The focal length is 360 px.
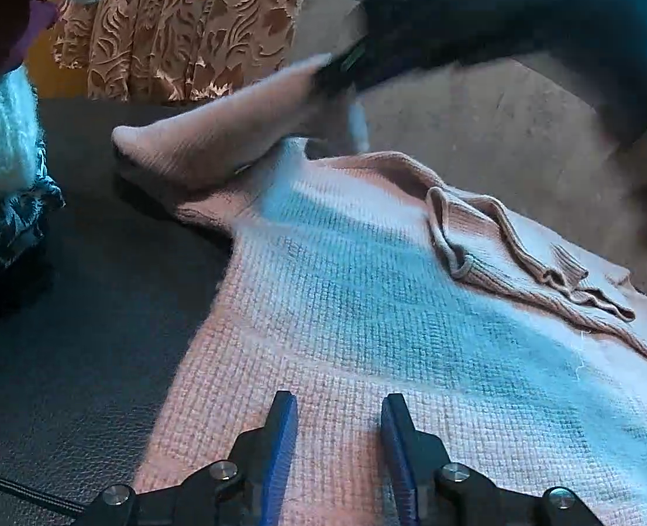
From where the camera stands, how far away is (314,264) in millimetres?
192

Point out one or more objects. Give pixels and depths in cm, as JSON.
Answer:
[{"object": "pink sweater", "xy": [405, 343], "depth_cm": 16.2}, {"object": "dark table", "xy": [71, 331], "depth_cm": 12.5}]

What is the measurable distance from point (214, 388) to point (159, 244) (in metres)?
0.107

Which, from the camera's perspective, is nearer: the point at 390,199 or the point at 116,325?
the point at 116,325

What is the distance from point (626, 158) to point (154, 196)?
870 millimetres

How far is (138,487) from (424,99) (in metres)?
0.708

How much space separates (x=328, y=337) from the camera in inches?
6.09

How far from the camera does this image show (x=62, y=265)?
0.503 ft

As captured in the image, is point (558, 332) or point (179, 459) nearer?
point (179, 459)

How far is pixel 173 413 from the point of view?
4.20 inches

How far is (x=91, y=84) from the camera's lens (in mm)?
514

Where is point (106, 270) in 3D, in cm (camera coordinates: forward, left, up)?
(16.1, 11.1, -0.1)

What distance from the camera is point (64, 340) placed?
0.393 ft

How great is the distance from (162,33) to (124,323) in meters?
0.564

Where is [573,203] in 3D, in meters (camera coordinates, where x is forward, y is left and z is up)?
(0.643, -0.543, 0.146)

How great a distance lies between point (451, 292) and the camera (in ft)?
0.674

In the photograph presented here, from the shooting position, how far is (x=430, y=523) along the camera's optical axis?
5.7 cm

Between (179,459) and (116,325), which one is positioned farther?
(116,325)
